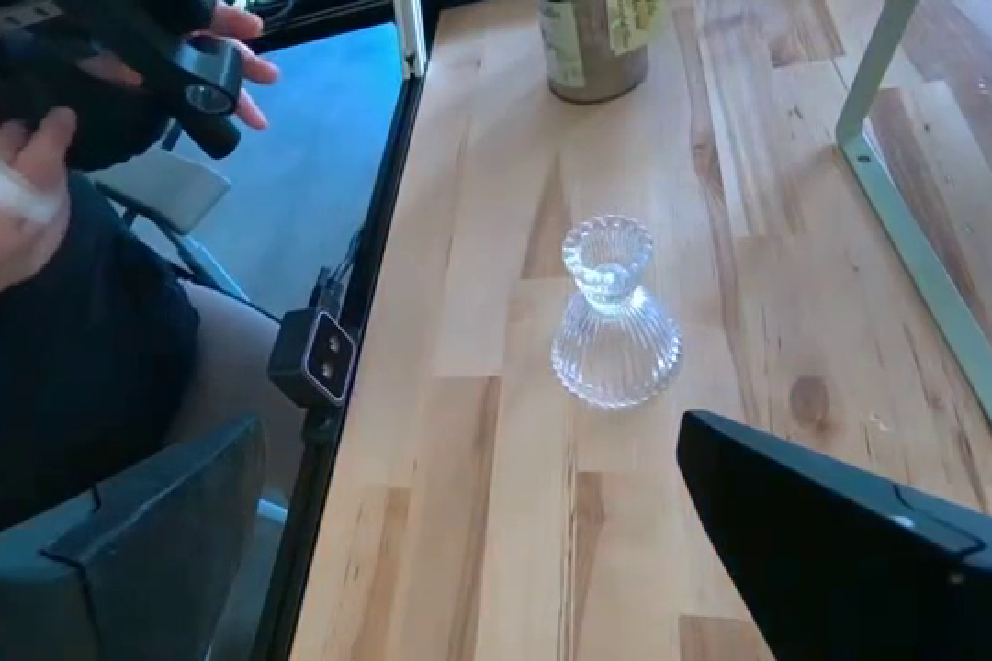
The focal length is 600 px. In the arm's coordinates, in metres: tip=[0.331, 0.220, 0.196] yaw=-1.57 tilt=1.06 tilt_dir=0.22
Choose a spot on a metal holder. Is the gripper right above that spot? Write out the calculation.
Metal holder: pixel (961, 327)
Going straight down, the gripper lands at: (616, 638)
Gap right in the image: about 0.185 m
Gap up in the image: about 0.125 m
Image right, in the arm's axes = (cos(yaw), sin(yaw)) = (cos(-1.57), sin(-1.57)) = (0.001, -1.000)
Image up, in the arm's axes = (-sin(yaw), cos(yaw)) = (1.000, 0.001)
Move = gap right * image right + gap up * image up = 0.185 * (0.001, -1.000) + 0.125 * (1.000, 0.001) = (0.125, -0.185) m
Target = tip + move = (0.331, 0.220) + (0.125, -0.185) = (0.456, 0.035) m
Length of the move = sqrt(0.125^2 + (-0.185)^2) = 0.223 m
Lined up (within 0.02 m)? 0.223 >= 0.02, so no
